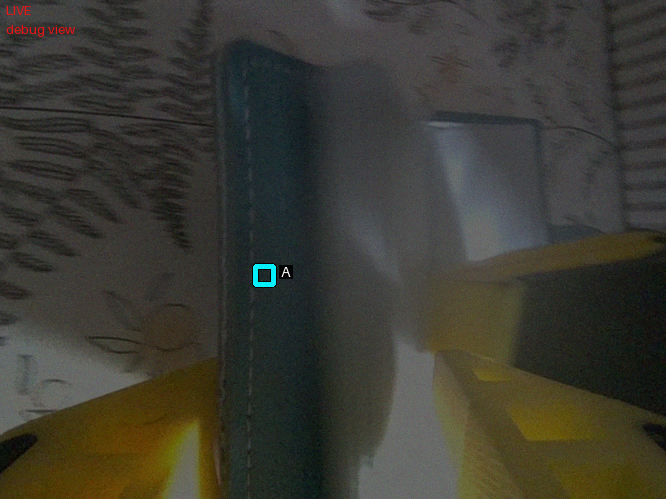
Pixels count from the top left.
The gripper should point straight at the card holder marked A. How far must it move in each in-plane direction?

0.016 m to the left / 0.011 m up

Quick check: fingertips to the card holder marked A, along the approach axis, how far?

0.018 m

